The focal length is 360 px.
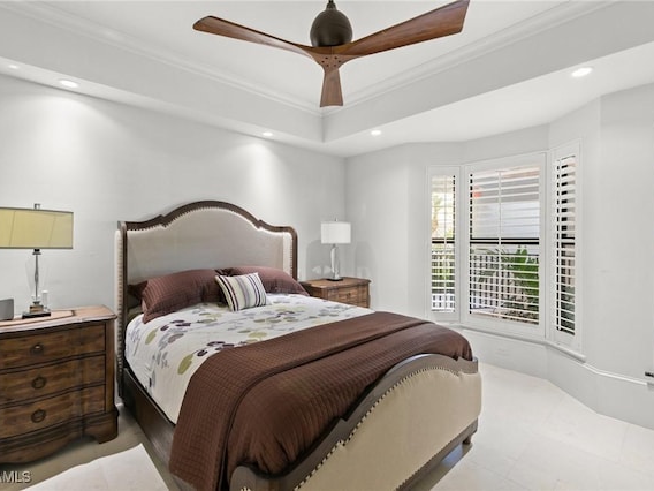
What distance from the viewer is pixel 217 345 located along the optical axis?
6.28ft

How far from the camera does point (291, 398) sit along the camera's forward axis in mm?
1369

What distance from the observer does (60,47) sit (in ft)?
8.02

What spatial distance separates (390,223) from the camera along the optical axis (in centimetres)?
442

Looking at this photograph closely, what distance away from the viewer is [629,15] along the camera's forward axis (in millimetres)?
2171

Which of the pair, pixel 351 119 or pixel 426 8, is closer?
pixel 426 8

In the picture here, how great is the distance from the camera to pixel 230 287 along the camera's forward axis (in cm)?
292

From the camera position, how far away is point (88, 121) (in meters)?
2.79

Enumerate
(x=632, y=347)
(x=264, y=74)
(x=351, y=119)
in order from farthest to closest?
(x=351, y=119)
(x=264, y=74)
(x=632, y=347)

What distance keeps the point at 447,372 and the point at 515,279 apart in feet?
6.99

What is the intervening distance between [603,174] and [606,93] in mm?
611

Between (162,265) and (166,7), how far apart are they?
77.4 inches

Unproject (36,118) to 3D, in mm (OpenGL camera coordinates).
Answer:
(-2126, 930, -2562)

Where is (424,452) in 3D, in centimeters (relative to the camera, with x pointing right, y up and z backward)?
(50, -107, -185)

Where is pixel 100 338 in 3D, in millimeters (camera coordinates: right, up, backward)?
(-1470, -602, -2284)

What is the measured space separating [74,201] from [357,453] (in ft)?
8.92

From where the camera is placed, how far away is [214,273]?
3.13 meters

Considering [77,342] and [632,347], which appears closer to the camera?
[77,342]

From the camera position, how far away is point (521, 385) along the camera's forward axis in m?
3.33

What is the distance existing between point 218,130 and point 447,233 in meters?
2.77

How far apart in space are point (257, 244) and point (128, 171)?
140 centimetres

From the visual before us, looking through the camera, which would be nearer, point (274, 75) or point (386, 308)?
point (274, 75)

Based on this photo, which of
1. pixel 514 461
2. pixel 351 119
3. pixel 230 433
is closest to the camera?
pixel 230 433
